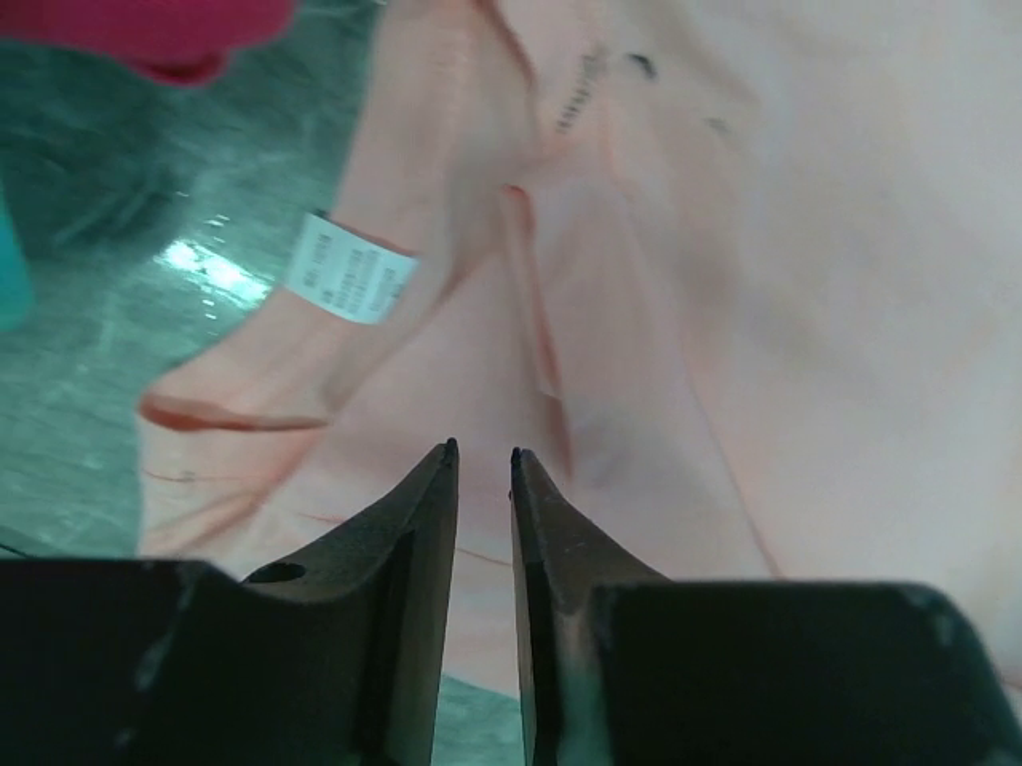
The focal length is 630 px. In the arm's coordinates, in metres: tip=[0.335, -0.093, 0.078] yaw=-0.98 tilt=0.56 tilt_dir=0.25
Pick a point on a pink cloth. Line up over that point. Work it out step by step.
Pink cloth: at (719, 280)
Spot straight below the gripper: (453, 370)
Gap right in the picture ≈ 0.092 m
Gap up in the picture ≈ 0.028 m
Picture right, in the arm's axes = (cos(yaw), sin(yaw)) = (cos(-0.98), sin(-0.98)) = (0.557, -0.830)
Picture up, in the arm's axes = (-sin(yaw), cos(yaw)) = (0.830, 0.557)
Move = gap right × picture right + gap up × picture up = 0.092 × (0.557, -0.830) + 0.028 × (0.830, 0.557) = (0.074, -0.061) m
New position = tip + move = (0.335, -0.093) + (0.074, -0.061) = (0.409, -0.154) m
Length of the move = √(0.074² + (-0.061)²) = 0.096 m
Lined up before the move (within 0.02 m)? 0.096 ≥ 0.02, so no
